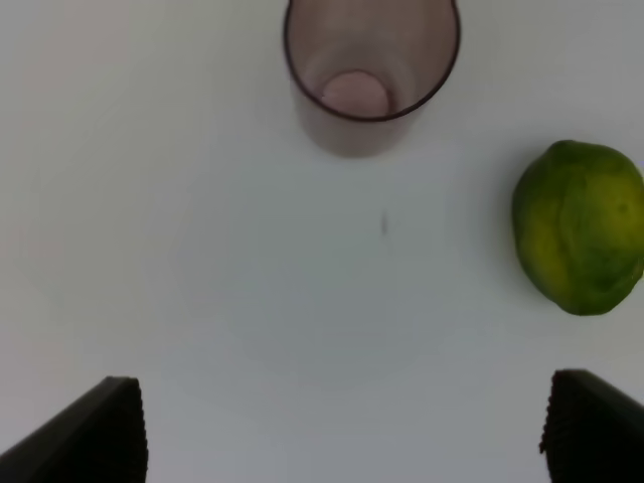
Question: How far ahead of the fingertips is the green fruit, measured along the gripper's pointing direction, in centimetres? A rough figure will do.
Answer: Around 15 cm

Question: Is the cup to the gripper's left or to its right?
Answer: Right

Question: Tell me whether the green fruit is left or right of the end effector.
Answer: Right

Question: To aim straight at the cup, how far up or down in the end effector's frame should the gripper travel, in centimetres? A rough figure will do.
Answer: 3 cm up

